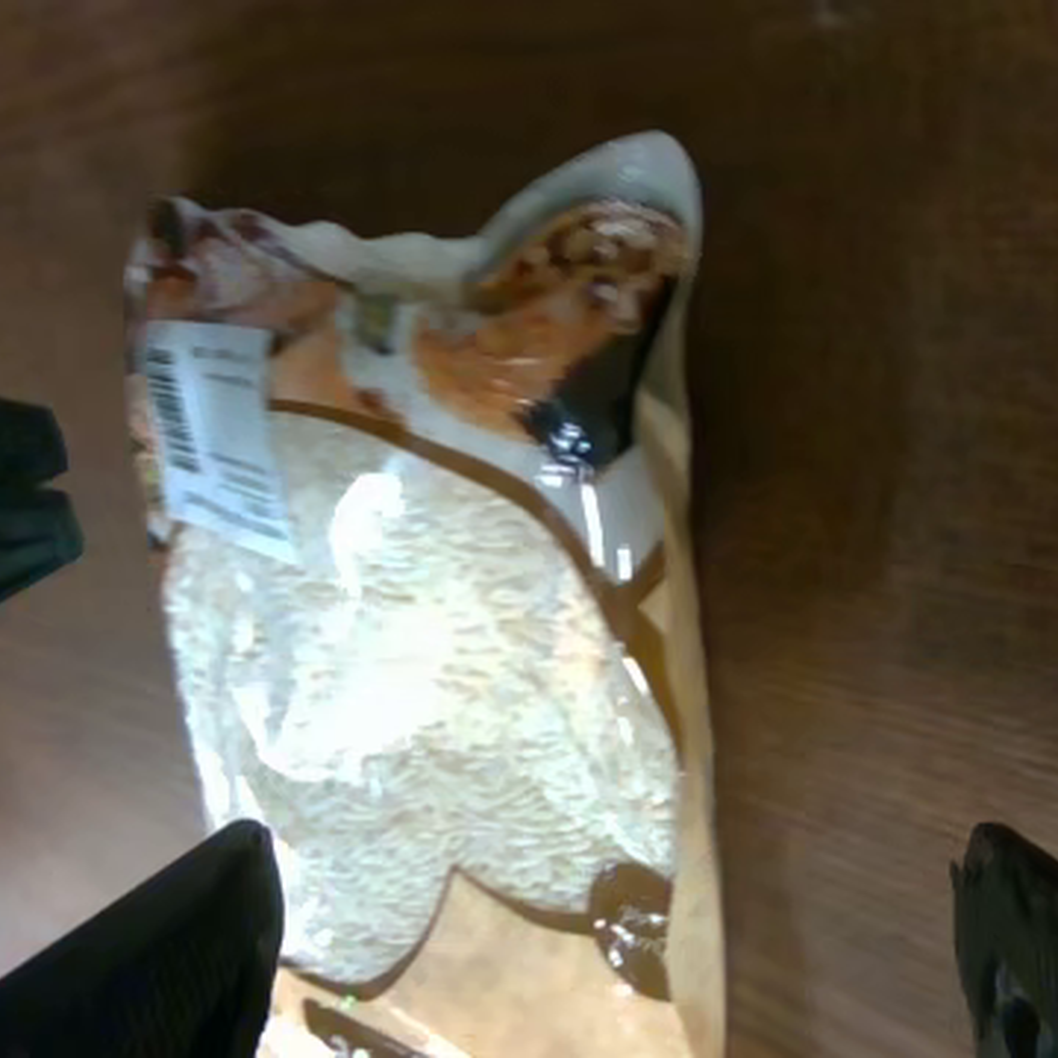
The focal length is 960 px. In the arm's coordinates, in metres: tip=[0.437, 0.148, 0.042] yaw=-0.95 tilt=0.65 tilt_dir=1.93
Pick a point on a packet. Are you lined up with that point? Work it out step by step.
Packet: pixel (412, 407)
Going straight down, the gripper lands at: (817, 700)
Gap right in the image ≈ -0.052 m
Gap up in the image ≈ 0.039 m
Image right, in the arm's axes = (cos(yaw), sin(yaw)) = (cos(-0.95), sin(-0.95)) = (0.582, -0.813)
Image up, in the arm's axes = (-sin(yaw), cos(yaw)) = (0.813, 0.582)
Move = gap right × image right + gap up × image up = -0.052 × (0.582, -0.813) + 0.039 × (0.813, 0.582) = (0.001, 0.065) m
Target = tip + move = (0.437, 0.148) + (0.001, 0.065) = (0.438, 0.213) m
Length of the move = √(0.001² + 0.065²) = 0.065 m
Lined up (within 0.02 m)? 0.065 ≥ 0.02, so no
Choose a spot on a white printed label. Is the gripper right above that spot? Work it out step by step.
White printed label: pixel (195, 357)
Going straight down, the gripper lands at: (817, 700)
Gap right in the image ≈ -0.103 m
Gap up in the image ≈ 0.044 m
Image right, in the arm's axes = (cos(yaw), sin(yaw)) = (cos(-0.95), sin(-0.95)) = (0.582, -0.813)
Image up, in the arm's axes = (-sin(yaw), cos(yaw)) = (0.813, 0.582)
Move = gap right × image right + gap up × image up = -0.103 × (0.582, -0.813) + 0.044 × (0.813, 0.582) = (-0.024, 0.109) m
Target = tip + move = (0.437, 0.148) + (-0.024, 0.109) = (0.413, 0.257) m
Length of the move = √((-0.024)² + 0.109²) = 0.112 m
Lined up (within 0.02 m)? 0.112 ≥ 0.02, so no
